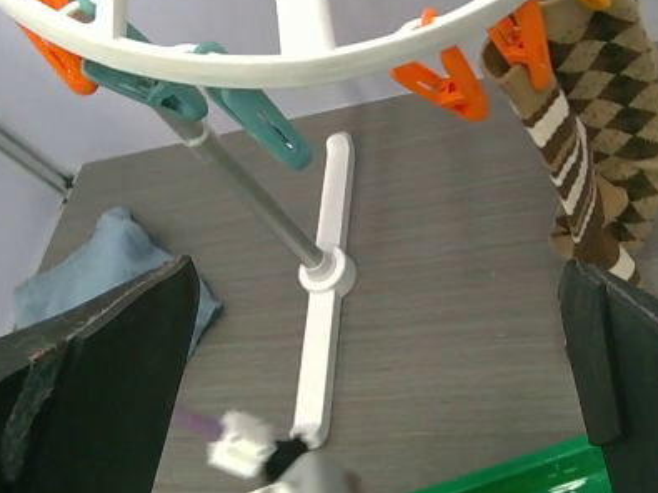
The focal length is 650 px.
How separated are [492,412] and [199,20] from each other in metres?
0.540

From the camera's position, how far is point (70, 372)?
0.098 meters

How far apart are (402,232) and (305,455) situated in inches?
18.81

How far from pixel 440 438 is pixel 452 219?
228mm

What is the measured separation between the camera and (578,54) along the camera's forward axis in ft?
1.135

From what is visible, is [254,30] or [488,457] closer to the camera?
[488,457]

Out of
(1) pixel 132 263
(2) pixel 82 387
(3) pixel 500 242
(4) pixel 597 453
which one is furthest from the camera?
(1) pixel 132 263

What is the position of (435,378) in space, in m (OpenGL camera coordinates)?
(0.100, -0.123, -0.611)

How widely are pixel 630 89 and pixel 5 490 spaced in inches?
14.94

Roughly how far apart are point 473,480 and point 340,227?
0.326m

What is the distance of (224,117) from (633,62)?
0.655 m

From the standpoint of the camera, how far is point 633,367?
10.9 centimetres

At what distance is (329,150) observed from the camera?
792 mm

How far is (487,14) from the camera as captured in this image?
10.02 inches

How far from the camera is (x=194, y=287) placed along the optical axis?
154 millimetres

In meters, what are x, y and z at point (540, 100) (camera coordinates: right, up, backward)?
(0.109, 0.075, -0.325)

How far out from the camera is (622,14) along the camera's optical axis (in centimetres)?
32.3

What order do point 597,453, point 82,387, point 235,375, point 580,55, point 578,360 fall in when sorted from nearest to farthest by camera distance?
point 82,387, point 578,360, point 580,55, point 597,453, point 235,375

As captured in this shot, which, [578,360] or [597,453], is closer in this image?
[578,360]

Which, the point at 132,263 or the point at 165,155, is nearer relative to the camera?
the point at 132,263

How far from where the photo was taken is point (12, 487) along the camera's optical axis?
8.5cm

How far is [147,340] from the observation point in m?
0.126

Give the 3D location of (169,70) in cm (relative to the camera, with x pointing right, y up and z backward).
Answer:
(-6.6, 7.3, -27.2)
